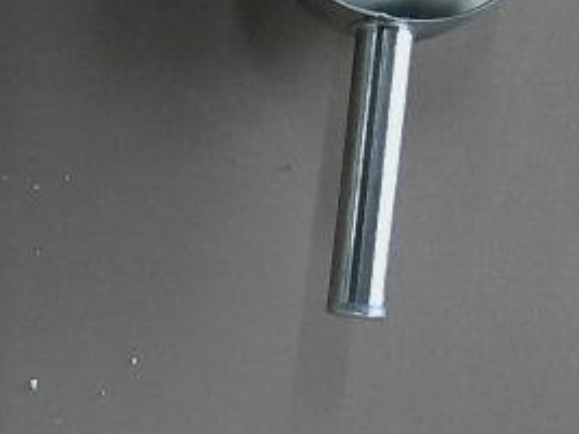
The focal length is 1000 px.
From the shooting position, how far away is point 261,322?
0.37 meters

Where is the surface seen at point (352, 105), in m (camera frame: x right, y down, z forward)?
(0.020, -0.036, 0.330)

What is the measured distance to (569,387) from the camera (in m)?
0.39

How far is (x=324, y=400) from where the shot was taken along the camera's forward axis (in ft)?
1.21

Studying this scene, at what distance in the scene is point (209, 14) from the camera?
36.6cm

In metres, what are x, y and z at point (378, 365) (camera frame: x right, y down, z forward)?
(0.033, 0.055, 0.373)

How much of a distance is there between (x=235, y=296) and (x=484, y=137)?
0.359ft

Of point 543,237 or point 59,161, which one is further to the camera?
point 543,237

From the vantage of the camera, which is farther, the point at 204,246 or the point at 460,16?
the point at 204,246

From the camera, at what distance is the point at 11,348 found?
0.35m

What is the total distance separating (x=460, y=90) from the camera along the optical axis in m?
0.38

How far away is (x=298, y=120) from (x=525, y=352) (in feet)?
0.40

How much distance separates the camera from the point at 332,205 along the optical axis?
1.220 feet

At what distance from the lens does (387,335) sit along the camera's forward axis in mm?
374

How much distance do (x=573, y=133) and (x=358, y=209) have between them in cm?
11.1

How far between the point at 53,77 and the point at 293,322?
0.407 ft

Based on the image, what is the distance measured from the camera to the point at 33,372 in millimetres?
353

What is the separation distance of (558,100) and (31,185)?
0.645ft

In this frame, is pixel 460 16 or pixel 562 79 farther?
pixel 562 79

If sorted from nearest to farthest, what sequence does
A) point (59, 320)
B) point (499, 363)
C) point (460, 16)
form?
point (460, 16) → point (59, 320) → point (499, 363)

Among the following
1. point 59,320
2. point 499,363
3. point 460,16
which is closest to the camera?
point 460,16

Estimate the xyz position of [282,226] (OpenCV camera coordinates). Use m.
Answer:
(-0.003, 0.004, 0.369)

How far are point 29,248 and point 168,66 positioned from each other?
8.2 centimetres
